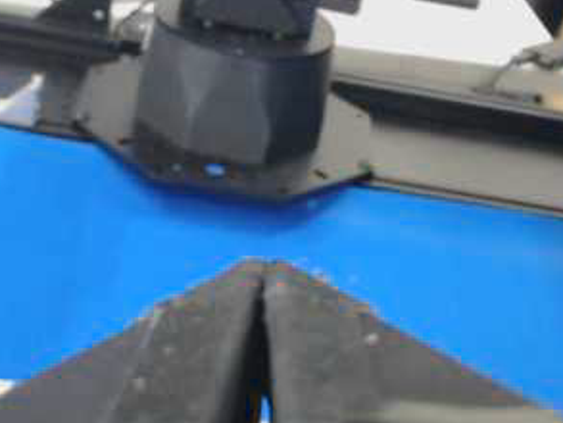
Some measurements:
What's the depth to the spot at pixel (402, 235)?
756 mm
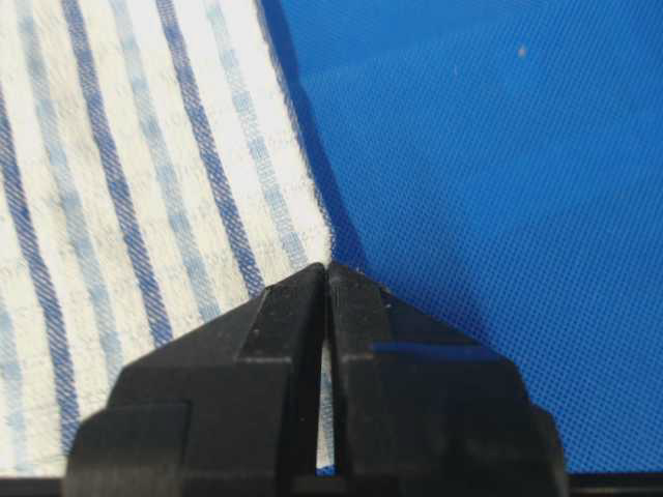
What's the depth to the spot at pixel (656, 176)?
170 mm
